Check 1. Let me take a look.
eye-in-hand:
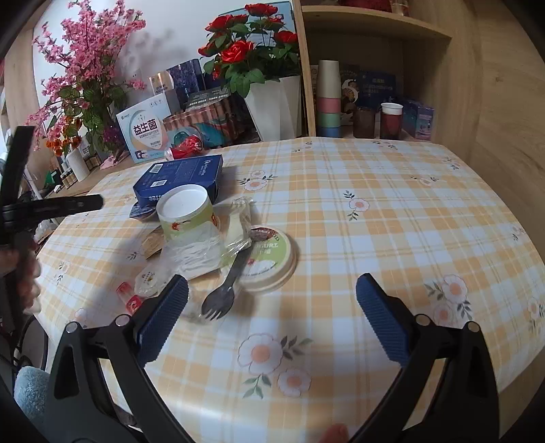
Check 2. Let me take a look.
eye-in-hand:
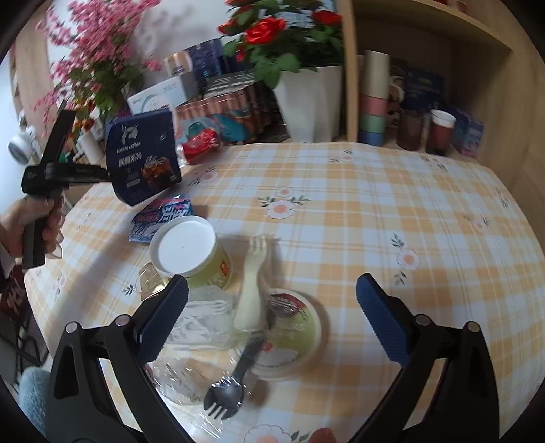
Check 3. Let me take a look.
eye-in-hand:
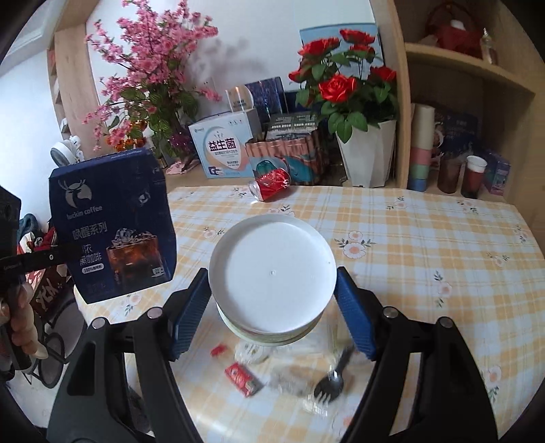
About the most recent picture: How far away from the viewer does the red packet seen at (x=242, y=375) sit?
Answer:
Approximately 201 millimeters
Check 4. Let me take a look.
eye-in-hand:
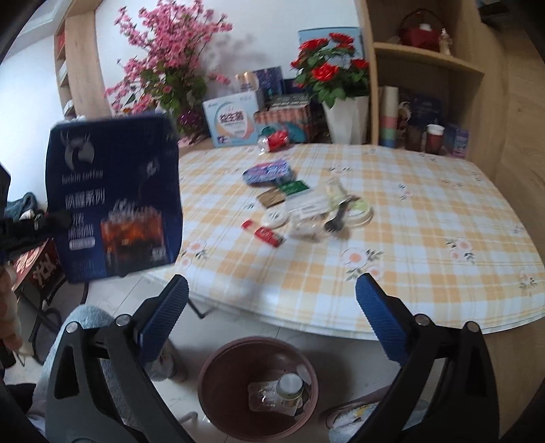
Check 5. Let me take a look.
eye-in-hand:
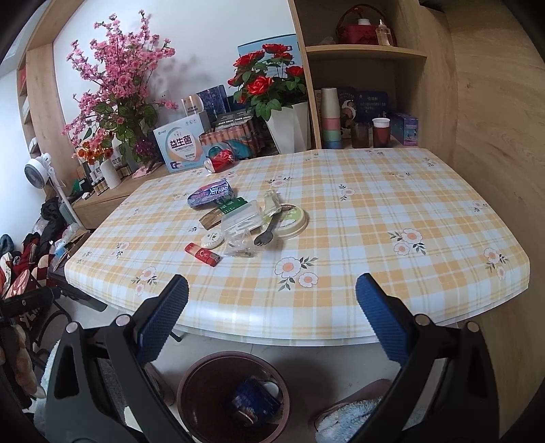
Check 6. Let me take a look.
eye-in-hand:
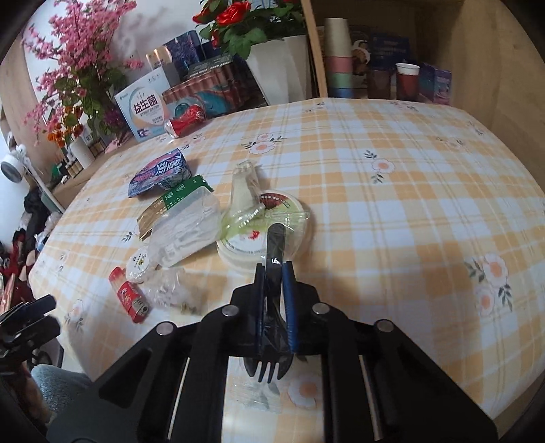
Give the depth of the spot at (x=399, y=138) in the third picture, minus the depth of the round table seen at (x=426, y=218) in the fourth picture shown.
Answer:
100 millimeters
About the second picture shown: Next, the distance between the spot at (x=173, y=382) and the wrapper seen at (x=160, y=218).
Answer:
Approximately 218 millimeters
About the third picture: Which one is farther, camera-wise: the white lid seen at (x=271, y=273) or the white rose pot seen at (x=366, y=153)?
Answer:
The white rose pot
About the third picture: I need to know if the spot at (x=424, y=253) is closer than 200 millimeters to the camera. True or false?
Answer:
False
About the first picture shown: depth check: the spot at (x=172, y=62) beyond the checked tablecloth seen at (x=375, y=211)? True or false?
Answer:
True
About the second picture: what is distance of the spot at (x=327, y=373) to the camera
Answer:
Approximately 134 millimeters
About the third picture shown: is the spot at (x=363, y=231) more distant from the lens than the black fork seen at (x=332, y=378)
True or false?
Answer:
True
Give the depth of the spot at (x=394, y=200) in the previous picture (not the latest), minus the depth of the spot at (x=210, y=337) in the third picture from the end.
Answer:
-303 millimeters
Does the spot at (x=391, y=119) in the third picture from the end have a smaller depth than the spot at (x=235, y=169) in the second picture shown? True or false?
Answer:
False
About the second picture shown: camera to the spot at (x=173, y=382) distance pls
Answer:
Approximately 133 millimeters
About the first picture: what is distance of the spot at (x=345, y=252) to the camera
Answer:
Approximately 223 millimeters
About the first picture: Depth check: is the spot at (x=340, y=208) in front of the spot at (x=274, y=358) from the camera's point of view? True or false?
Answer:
False
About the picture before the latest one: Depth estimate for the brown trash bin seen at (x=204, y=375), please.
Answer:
Approximately 395 millimeters
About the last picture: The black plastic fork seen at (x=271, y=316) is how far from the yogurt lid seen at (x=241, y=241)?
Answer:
Approximately 77 millimeters
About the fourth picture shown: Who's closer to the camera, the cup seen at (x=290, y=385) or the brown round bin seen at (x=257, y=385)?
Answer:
The cup
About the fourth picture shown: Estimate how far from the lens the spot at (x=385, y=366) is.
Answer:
Approximately 488 millimeters
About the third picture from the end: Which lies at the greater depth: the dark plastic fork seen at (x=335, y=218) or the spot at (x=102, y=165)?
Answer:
The dark plastic fork seen at (x=335, y=218)
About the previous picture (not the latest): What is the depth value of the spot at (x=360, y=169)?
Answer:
Approximately 506 millimeters
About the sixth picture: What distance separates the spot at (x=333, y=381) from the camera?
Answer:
Approximately 44 millimeters
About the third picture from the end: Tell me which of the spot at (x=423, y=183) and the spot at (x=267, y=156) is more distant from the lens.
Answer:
The spot at (x=267, y=156)
